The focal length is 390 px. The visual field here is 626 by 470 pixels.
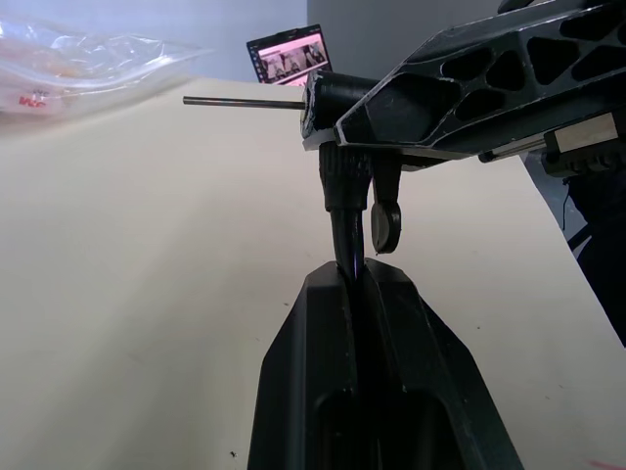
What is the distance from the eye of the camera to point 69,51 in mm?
421

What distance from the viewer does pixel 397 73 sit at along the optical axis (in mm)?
74

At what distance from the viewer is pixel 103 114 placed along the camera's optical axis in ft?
1.40

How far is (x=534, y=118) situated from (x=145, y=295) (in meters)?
0.19

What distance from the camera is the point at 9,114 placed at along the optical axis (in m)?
0.37

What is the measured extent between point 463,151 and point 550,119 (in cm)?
1.9

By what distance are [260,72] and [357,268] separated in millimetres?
824

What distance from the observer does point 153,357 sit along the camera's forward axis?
0.573 ft

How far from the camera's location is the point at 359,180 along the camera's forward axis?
0.295 ft

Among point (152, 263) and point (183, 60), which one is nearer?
point (152, 263)

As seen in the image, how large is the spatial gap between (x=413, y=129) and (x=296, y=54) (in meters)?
0.95

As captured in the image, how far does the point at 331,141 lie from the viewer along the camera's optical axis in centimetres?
8.7

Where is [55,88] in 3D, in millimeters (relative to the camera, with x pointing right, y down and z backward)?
(-272, -153, -398)

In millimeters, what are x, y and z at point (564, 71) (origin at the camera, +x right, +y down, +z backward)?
(48, -31, -73)

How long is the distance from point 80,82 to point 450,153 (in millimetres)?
455

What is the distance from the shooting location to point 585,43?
0.07 metres

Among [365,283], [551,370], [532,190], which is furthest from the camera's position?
[532,190]

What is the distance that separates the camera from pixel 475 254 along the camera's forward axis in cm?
25.0

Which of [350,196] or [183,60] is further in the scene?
[183,60]

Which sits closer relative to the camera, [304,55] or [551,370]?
[551,370]

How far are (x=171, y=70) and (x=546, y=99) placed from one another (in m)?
0.51

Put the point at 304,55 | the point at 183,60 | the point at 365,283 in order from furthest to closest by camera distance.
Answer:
the point at 304,55, the point at 183,60, the point at 365,283

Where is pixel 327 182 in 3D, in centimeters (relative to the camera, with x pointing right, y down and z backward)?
(0.3, -1.2, -9.2)
